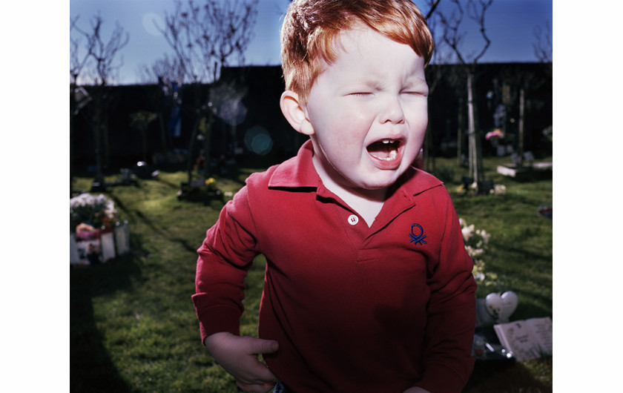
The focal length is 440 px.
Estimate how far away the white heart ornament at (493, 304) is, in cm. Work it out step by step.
Edges: (488, 294), (497, 319)
Physical span ≈ 14.7 cm
Apparent span = √((497 − 488)² + (319 − 294)²) = 27 px
Depth = focal length × physical span ÷ apparent span = 440 × 14.7 ÷ 27 = 239.6 cm
